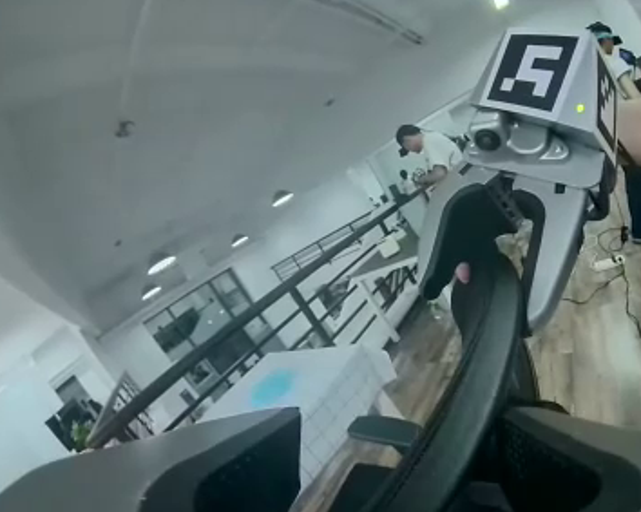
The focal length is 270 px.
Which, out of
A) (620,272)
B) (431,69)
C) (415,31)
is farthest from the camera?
(431,69)

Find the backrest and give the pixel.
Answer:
(477, 346)

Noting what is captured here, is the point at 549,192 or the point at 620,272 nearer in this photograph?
the point at 549,192

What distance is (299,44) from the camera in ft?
10.11

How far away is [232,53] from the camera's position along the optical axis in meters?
2.70

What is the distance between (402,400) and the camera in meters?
1.61

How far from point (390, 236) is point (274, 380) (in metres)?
1.34

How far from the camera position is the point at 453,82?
13.631ft

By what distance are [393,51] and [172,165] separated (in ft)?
13.48

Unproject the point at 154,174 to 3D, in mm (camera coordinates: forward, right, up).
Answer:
(3786, -2411, 1157)

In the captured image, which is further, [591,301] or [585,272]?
[585,272]

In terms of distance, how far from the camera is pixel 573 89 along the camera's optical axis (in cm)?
9.4

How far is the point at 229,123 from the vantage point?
12.667 feet

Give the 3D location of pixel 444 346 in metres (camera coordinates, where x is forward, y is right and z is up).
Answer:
(1.847, 0.912, -0.690)

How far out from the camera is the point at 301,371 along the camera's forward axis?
3.622 feet

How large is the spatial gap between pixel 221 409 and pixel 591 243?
9.491ft

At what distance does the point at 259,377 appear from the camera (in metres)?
1.34

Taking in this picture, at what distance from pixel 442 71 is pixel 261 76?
3193mm
